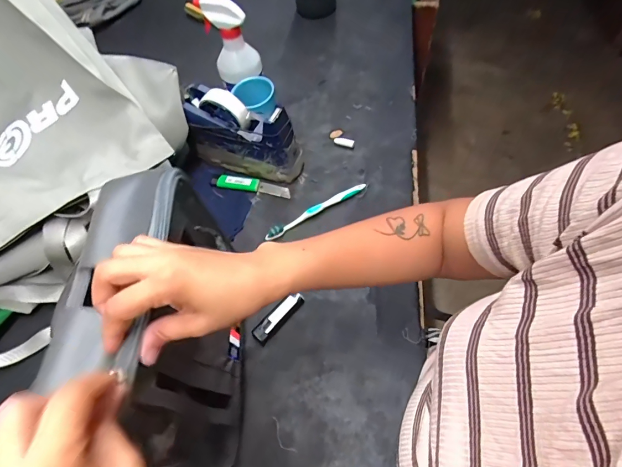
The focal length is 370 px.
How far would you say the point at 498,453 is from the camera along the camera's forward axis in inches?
8.38

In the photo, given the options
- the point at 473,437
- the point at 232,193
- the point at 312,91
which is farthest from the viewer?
the point at 312,91

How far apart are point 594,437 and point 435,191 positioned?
1.586 m

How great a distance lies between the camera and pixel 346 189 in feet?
1.969

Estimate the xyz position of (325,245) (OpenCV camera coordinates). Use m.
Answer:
(0.013, 0.010, 0.315)

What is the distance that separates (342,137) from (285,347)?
14.45 inches

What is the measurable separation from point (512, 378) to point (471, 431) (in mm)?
44

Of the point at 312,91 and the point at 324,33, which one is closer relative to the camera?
the point at 312,91

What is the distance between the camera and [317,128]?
669 millimetres

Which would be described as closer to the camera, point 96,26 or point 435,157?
point 96,26

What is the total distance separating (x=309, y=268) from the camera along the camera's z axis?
0.979ft

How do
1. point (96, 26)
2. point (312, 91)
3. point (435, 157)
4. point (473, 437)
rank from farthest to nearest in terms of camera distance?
point (435, 157)
point (96, 26)
point (312, 91)
point (473, 437)

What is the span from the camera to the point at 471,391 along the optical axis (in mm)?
241

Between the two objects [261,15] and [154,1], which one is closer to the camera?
[261,15]

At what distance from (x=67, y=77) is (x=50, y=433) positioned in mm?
500

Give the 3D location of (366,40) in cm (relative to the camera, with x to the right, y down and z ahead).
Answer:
(13.2, -46.3, 87.5)

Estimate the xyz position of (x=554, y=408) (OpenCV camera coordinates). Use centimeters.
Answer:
(13.0, 9.3, 19.5)

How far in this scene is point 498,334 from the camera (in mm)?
239

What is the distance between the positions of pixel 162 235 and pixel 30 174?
289mm

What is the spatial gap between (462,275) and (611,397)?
0.660ft

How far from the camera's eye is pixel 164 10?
3.335 ft

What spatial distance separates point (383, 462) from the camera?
399 millimetres

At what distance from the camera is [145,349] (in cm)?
27.0
